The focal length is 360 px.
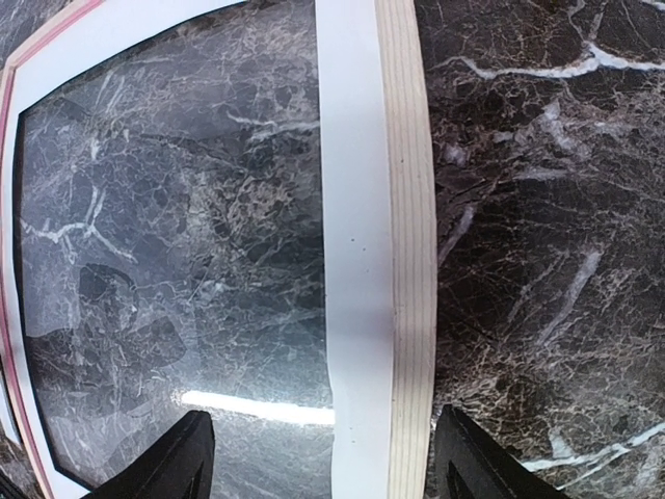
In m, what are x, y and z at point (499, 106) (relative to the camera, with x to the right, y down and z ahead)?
(0.066, -0.054, 0.115)

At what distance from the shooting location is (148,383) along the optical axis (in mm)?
172

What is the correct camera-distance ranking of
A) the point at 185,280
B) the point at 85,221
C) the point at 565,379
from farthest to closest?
the point at 85,221 → the point at 185,280 → the point at 565,379

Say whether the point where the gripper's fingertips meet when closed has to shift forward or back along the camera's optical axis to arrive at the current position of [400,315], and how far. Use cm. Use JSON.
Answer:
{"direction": "forward", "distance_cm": 2.6}

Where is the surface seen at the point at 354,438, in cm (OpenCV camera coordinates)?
(1.3, 7.7, 13.3)

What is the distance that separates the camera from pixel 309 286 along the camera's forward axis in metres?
0.140

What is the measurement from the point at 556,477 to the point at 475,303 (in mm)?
93

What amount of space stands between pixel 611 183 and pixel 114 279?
24.1 cm

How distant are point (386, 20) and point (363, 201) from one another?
7.2 cm

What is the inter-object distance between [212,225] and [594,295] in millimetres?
161

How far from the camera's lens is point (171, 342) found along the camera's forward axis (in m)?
0.164

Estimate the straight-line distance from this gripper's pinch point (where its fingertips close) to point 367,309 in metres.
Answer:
0.048

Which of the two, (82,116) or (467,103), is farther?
(82,116)

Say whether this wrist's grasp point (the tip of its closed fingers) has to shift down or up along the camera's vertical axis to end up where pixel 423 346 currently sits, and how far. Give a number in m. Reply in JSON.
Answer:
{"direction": "up", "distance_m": 0.020}

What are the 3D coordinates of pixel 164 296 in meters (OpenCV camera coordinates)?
(-0.079, 0.023, 0.164)

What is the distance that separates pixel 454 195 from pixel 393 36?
6.4cm

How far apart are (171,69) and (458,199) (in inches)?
6.05

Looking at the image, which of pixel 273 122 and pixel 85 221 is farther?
pixel 85 221

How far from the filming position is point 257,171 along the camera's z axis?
145mm

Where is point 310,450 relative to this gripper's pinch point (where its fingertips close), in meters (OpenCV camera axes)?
(-0.006, 0.039, 0.050)

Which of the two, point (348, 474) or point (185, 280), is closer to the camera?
point (348, 474)

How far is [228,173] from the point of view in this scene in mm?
150

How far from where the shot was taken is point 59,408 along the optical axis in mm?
210

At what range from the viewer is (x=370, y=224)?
12.7cm

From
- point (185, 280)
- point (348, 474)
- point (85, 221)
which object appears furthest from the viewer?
point (85, 221)

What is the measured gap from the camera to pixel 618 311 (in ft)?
0.339

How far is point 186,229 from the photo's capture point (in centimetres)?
15.8
